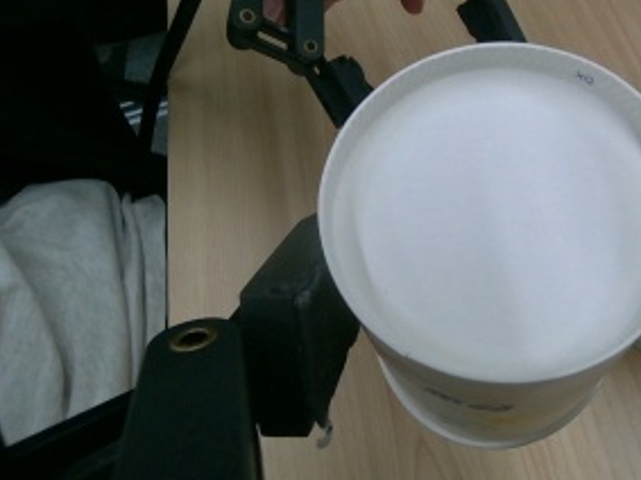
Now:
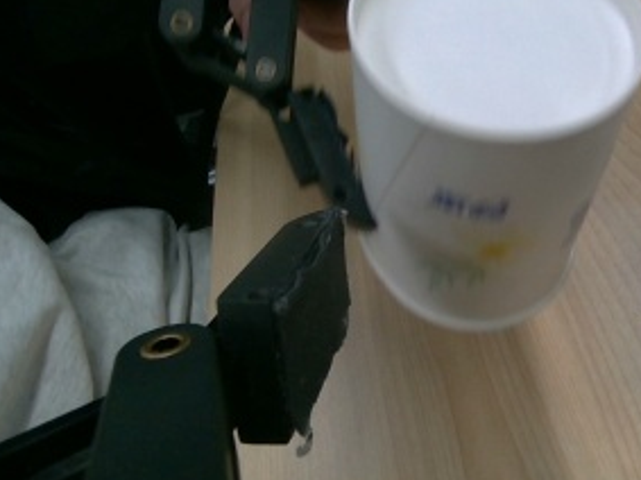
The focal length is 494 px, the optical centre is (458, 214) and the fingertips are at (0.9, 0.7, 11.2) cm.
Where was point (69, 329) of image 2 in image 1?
[28, 305]
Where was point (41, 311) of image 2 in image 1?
out of view
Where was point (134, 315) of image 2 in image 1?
[92, 290]
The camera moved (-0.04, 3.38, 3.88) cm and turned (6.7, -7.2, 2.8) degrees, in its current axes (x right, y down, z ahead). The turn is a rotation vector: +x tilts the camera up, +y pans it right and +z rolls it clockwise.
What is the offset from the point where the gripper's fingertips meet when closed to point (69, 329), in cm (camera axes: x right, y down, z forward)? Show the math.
Same point in image 1: (28, 305)
Lens distortion: small
Without the rotation = (28, 305) rotated by (-6.7, 7.2, -2.8) degrees = (122, 373)
Disparity in x = 122 - 69 = 53 px
Pixels from centre = 122 - 458 = -336 px
Depth = (focal length * move right - pixels from centre * move ahead) / disparity = (494 * (-0.04) - (-336) * 3.88) / 53 = (-19.76 - (-1303.68)) / 53 = 1283.92 / 53 = 24.2 cm
Right of the camera ~ -19.3 cm
Down from the camera ~ 5.7 cm
Offset = (right, down, depth) - fingertips = (-19.3, 5.7, 24.2) - (0.9, 0.7, 11.2) = (-20.2, 5.0, 13.0) cm
Between the fingers? no
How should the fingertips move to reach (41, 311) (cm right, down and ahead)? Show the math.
Same point in image 1: out of view, so can't triangulate
Depth by eye ~ 23.2 cm
Right of the camera ~ -19.8 cm
Down from the camera ~ 4.6 cm
Offset = (right, down, depth) - fingertips = (-19.8, 4.6, 23.2) - (0.9, 0.7, 11.2) = (-20.7, 3.9, 12.0) cm
Between the fingers? no
